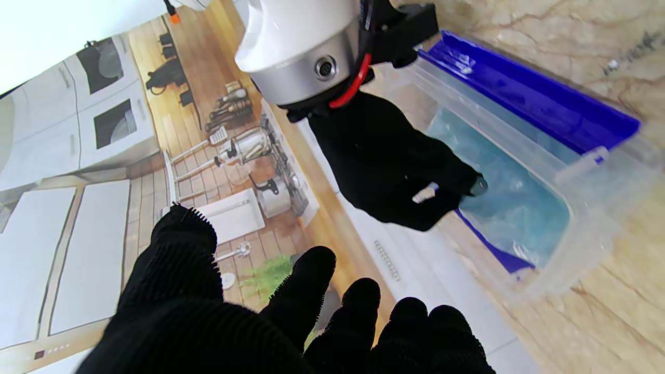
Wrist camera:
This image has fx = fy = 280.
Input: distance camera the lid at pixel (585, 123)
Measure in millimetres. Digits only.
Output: 151
